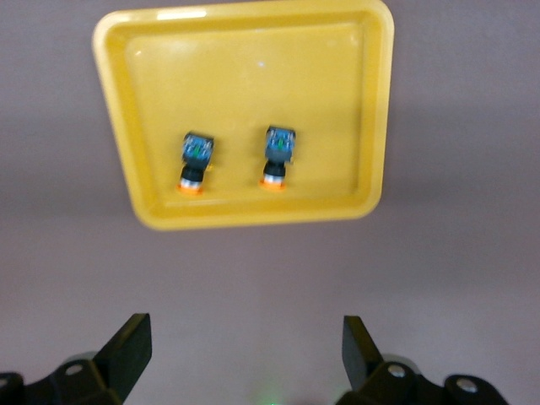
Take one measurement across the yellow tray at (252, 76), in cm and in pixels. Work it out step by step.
Real size: about 33.8 cm
Opposite edges: (111, 122), (388, 105)
Size in pixels = sqrt((388 - 111)^2 + (122 - 105)^2) = 278 px
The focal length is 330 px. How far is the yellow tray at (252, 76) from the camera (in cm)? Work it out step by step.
Depth = focal length * real size / size in pixels = 330 * 33.8 / 278 = 40.1 cm
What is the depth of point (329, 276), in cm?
52.5
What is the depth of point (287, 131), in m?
0.412
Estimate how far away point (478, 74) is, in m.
0.407
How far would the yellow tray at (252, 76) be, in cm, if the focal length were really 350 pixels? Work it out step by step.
Depth = focal length * real size / size in pixels = 350 * 33.8 / 278 = 42.6 cm
